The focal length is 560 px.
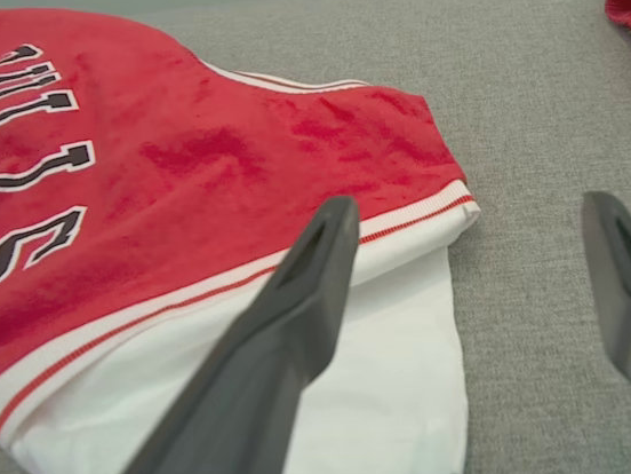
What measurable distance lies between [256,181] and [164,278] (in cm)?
4.5

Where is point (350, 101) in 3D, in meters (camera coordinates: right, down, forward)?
(0.013, -0.053, 0.220)

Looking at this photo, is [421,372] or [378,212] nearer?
[421,372]

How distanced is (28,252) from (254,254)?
0.084m

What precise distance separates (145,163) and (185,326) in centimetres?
7.5

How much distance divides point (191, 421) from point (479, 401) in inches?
4.44

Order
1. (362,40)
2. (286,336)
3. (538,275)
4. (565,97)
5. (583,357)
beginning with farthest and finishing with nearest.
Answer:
(362,40) → (565,97) → (538,275) → (583,357) → (286,336)

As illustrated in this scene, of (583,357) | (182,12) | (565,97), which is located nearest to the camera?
(583,357)

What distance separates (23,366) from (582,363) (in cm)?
16.2

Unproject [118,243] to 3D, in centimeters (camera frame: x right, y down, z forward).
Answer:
(-6.3, 0.1, 20.5)

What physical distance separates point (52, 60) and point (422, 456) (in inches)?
9.67

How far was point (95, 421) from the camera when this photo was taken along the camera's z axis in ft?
0.596

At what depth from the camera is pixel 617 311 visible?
0.078 m

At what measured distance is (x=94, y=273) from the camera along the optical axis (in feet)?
0.661

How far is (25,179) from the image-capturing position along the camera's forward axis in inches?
9.79

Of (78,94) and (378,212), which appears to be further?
(78,94)

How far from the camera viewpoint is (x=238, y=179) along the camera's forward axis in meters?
0.216

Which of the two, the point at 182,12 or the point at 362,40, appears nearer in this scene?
the point at 362,40

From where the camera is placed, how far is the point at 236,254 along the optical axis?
0.198 meters

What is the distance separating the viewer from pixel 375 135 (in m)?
0.211

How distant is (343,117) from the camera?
21.8cm

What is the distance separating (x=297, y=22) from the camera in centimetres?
36.3

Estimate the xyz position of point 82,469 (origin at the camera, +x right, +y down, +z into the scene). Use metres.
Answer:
(-0.060, 0.061, 0.173)
